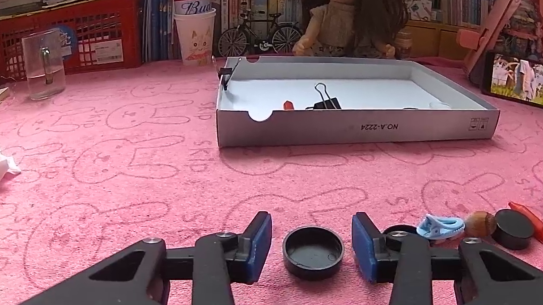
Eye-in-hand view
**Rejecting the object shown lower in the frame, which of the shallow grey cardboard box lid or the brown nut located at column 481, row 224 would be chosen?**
The shallow grey cardboard box lid.

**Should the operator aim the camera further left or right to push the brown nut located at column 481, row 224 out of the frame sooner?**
Left.

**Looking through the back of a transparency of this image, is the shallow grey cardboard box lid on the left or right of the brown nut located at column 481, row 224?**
Right.

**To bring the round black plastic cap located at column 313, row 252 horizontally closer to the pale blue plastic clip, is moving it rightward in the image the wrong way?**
No.

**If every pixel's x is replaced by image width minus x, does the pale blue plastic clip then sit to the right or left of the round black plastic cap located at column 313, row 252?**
Left.

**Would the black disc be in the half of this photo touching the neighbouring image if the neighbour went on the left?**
No.

